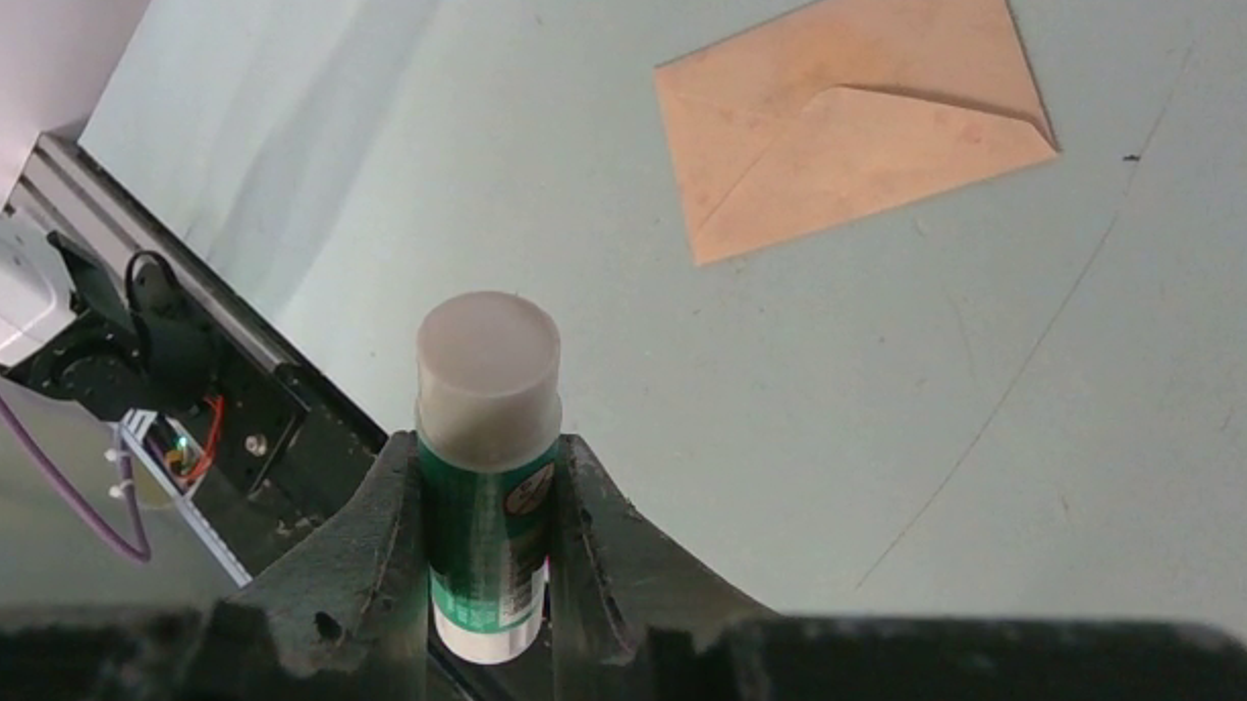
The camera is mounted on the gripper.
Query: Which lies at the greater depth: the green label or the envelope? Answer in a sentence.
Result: It's the envelope.
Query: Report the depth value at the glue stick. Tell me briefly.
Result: Roughly 4 in from the viewpoint.
